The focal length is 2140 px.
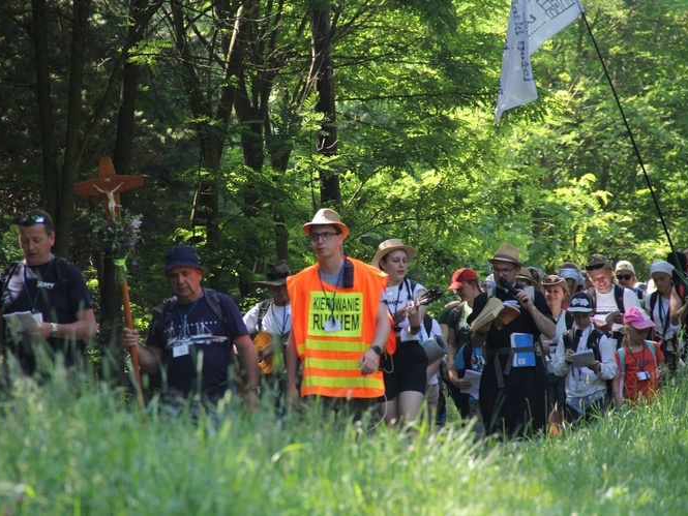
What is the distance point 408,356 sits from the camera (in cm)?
1713

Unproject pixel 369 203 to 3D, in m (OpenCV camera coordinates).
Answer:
(0.40, -0.86, 33.44)

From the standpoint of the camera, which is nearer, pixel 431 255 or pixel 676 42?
pixel 431 255

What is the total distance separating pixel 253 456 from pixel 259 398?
187 inches

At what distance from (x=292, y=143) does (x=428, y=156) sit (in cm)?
422

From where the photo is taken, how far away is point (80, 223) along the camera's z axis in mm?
34032

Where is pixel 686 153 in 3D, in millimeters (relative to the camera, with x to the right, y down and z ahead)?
(8302, -2533, 51939)

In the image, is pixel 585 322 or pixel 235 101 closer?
pixel 585 322

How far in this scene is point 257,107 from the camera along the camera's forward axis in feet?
109

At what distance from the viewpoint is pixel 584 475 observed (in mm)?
12761

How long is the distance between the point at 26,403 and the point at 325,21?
77.4 feet

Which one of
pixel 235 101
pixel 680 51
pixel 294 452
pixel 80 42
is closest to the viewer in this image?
pixel 294 452

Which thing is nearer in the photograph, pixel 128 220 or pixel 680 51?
pixel 128 220

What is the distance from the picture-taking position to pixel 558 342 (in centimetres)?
2158

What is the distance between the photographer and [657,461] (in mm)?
14016

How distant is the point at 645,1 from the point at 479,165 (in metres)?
20.9

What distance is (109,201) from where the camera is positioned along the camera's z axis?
51.3ft

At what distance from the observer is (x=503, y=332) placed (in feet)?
61.0

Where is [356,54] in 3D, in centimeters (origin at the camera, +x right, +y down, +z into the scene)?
(21, -340, 3569)

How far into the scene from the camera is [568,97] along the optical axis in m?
54.5

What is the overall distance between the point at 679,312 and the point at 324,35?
11.2 m

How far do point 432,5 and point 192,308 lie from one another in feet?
42.2

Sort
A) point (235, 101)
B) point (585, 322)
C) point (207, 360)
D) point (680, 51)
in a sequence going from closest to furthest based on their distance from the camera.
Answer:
1. point (207, 360)
2. point (585, 322)
3. point (235, 101)
4. point (680, 51)
